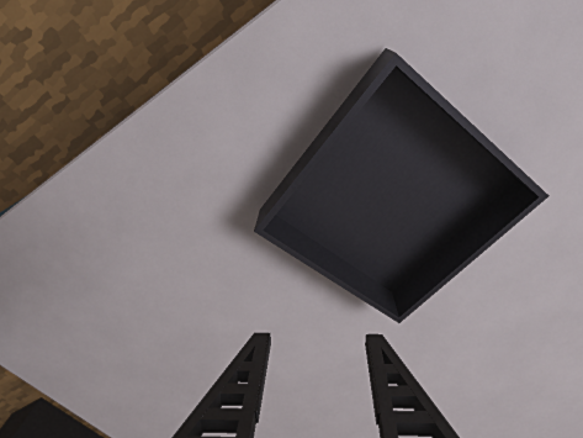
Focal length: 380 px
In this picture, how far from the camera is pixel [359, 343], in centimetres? Roughly 42.8 cm.
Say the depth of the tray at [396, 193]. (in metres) Roughly 0.336 m.
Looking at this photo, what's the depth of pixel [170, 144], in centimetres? Roughly 33.2 cm.
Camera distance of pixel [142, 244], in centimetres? Roughly 38.0 cm.
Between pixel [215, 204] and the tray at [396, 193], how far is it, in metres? Roughly 0.165 m.
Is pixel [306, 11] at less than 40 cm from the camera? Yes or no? Yes.
